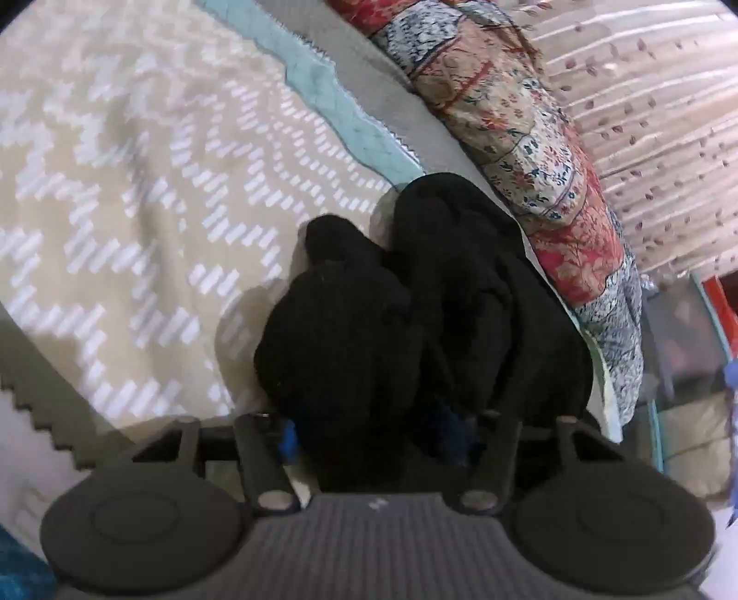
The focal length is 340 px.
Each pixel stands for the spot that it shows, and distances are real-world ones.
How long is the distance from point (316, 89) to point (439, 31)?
259 mm

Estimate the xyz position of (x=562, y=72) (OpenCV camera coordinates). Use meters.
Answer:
(0.600, -0.795, 0.782)

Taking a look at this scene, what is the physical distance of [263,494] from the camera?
0.197 feet

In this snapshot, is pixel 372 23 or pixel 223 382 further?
pixel 372 23

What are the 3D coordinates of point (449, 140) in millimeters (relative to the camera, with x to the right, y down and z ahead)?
(101, -249, 433)

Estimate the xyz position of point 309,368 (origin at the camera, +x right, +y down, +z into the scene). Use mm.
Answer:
(-25, 18, 122)

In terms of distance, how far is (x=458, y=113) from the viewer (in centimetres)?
42.0

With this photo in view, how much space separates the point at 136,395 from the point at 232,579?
0.278 ft

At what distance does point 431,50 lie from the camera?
35.9 centimetres

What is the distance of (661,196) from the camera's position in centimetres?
95.5

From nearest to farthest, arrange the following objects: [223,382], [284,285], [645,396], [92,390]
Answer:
[92,390] → [223,382] → [284,285] → [645,396]

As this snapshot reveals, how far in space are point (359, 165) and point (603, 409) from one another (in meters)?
0.79

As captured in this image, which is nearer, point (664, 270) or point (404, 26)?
point (404, 26)

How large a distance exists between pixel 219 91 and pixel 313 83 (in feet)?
0.39

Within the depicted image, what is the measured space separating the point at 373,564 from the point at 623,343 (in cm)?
93.7

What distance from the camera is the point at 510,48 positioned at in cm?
52.9

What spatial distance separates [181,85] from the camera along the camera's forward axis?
0.14 metres

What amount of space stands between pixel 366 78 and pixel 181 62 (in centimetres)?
23.8

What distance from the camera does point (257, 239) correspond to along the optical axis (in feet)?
0.50

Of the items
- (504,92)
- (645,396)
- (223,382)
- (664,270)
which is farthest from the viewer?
(664,270)

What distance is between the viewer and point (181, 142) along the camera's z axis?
5.06 inches

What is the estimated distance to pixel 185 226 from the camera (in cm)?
12.1
